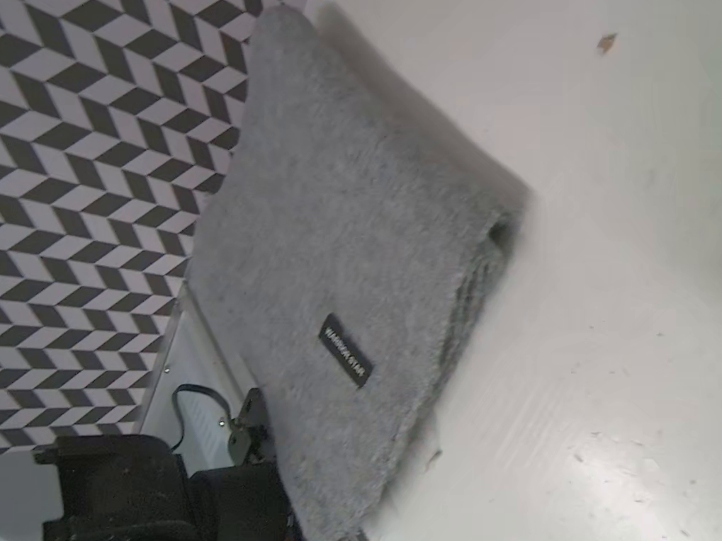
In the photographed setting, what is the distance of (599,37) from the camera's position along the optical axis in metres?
0.225

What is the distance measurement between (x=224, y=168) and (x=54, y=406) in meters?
0.317

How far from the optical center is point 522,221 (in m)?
0.245

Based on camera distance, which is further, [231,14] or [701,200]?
[231,14]

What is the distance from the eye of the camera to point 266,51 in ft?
1.379

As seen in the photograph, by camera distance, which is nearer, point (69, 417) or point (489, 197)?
point (489, 197)

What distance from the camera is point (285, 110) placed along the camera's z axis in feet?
1.285

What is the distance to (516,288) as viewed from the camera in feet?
0.794

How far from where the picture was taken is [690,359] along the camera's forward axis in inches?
6.74

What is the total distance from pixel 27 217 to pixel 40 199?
19 mm

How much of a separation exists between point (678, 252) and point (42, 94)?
48.5 cm

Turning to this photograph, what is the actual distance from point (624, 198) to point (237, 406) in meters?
0.369

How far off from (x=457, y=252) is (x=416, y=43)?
0.153m

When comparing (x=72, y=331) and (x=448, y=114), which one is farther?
(x=72, y=331)

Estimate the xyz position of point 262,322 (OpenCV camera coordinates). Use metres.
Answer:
(-0.070, 0.039, 0.398)

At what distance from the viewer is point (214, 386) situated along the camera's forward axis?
1.628ft

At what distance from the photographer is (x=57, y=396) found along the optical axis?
0.614 metres

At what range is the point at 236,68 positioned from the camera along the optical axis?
502mm

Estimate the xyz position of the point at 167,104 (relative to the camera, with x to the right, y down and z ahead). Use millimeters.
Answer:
(-161, -135, 498)

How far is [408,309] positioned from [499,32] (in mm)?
159

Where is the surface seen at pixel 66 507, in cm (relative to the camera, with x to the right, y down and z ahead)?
(-15.1, 12.0, 29.5)

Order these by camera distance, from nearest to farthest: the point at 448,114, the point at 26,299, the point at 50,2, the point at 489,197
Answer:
the point at 489,197, the point at 448,114, the point at 50,2, the point at 26,299

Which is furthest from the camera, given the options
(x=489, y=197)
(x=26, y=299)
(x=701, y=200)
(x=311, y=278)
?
(x=26, y=299)
